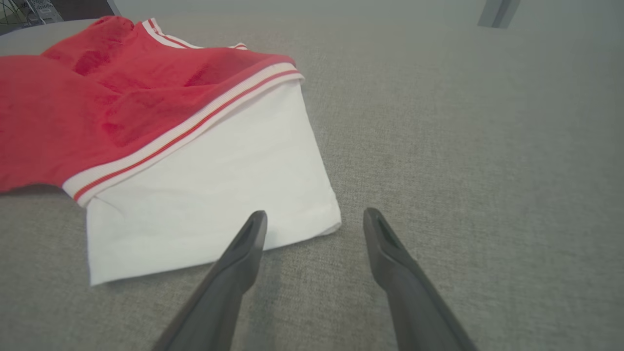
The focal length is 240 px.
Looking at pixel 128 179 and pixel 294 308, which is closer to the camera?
pixel 294 308

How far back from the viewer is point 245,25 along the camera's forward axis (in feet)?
0.888

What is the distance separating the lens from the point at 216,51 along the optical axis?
173 millimetres

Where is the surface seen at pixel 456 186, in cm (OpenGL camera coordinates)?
(7.7, 0.5, -12.8)

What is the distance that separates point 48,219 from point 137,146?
2.52 inches

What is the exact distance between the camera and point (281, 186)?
0.126 meters

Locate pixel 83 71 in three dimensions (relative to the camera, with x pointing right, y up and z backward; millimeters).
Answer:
(-185, 101, -187)

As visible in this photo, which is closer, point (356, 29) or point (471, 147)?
point (471, 147)

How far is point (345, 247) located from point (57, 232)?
6.19 inches

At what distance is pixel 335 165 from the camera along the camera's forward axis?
0.453ft

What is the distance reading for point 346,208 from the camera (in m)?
0.123

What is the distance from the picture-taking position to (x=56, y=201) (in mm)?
138

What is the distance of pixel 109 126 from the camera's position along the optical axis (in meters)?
0.145

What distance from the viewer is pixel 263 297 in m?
0.105

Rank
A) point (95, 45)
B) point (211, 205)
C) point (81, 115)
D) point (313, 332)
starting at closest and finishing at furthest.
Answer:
point (313, 332)
point (211, 205)
point (81, 115)
point (95, 45)

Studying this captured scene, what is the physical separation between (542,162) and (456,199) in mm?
64

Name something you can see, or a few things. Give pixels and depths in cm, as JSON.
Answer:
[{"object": "sleeve", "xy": [204, 204], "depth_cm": 12.4}]

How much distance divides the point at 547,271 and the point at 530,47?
0.786 ft
